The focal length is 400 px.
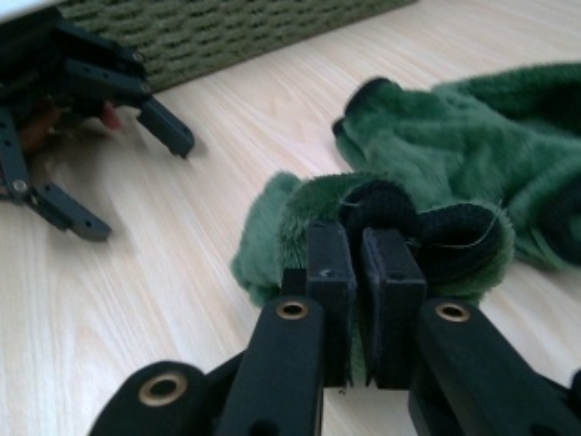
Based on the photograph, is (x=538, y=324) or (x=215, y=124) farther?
(x=215, y=124)

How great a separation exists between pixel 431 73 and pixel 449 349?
12.31 inches

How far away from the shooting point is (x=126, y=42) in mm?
301

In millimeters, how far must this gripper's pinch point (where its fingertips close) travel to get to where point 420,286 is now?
41

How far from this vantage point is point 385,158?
0.650 ft

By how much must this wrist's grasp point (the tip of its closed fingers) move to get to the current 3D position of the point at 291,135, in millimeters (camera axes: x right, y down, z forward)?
(-13, -66, 174)

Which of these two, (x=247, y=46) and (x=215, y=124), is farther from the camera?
(x=247, y=46)

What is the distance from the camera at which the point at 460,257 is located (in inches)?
4.49

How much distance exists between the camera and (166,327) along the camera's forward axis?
199mm

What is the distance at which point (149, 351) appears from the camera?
0.628ft

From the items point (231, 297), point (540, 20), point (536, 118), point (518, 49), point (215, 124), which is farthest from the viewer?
point (540, 20)

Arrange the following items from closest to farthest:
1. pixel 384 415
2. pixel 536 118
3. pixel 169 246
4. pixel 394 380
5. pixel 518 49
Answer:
pixel 394 380, pixel 384 415, pixel 169 246, pixel 536 118, pixel 518 49

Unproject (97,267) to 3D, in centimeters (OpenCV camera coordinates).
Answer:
(-10.9, 2.8, 22.7)

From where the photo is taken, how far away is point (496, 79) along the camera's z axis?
0.249 metres

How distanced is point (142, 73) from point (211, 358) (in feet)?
0.628

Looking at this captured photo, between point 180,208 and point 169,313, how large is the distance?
73mm

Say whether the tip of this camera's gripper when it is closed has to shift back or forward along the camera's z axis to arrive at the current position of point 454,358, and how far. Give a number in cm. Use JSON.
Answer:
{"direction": "back", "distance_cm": 5.5}

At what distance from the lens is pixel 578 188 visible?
0.151 metres

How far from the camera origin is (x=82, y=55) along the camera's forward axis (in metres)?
0.246

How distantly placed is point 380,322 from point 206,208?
7.48 inches

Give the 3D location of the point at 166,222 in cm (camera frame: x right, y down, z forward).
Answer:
(-7.5, 0.3, 24.4)

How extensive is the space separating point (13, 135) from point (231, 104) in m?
0.153

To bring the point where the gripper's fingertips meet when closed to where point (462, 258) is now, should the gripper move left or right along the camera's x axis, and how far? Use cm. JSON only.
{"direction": "right", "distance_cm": 3.6}

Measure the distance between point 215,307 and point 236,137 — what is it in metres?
0.137

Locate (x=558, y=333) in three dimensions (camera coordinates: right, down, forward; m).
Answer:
(0.124, 0.053, 0.175)

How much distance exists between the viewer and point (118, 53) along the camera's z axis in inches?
9.98

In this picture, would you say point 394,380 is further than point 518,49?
No
